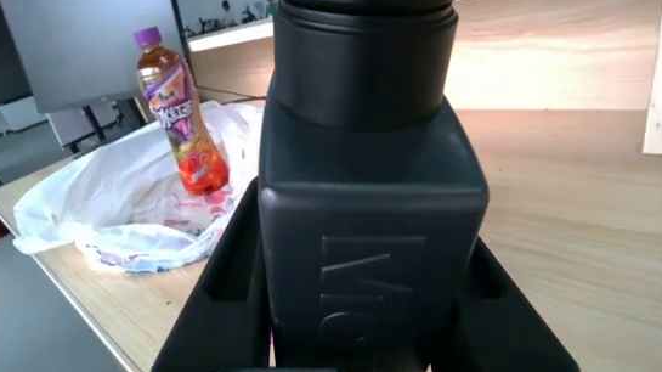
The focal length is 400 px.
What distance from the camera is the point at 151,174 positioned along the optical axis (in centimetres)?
60.1

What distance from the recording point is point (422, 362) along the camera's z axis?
0.088m

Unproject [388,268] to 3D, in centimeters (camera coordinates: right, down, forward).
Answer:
(1.0, 1.4, 6.8)

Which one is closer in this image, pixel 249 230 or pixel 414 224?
pixel 414 224

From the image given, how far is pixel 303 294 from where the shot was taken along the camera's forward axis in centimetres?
7.2

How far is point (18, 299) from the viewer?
2.247m

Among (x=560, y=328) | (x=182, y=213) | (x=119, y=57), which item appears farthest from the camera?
(x=119, y=57)

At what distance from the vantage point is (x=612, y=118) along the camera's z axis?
0.439 metres

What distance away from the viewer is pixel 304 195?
6.0 centimetres

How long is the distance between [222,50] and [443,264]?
873mm

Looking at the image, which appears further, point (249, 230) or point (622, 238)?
point (622, 238)

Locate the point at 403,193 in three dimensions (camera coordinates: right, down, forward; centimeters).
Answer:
(1.1, 0.1, 6.1)

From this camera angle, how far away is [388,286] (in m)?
0.071

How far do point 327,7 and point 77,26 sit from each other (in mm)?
1022

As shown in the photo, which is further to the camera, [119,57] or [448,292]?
[119,57]

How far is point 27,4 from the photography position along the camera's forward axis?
892 millimetres

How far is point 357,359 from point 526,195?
32.7cm

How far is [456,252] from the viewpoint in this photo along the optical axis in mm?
67

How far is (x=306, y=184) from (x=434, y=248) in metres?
0.024

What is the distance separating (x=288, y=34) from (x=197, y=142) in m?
0.487

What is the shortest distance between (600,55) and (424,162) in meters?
0.486

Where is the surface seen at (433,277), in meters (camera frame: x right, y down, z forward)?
(0.018, 0.016, 0.070)

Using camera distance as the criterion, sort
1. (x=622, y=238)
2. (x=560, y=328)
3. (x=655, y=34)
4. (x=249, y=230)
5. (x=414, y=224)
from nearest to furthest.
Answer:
(x=414, y=224) → (x=249, y=230) → (x=560, y=328) → (x=622, y=238) → (x=655, y=34)
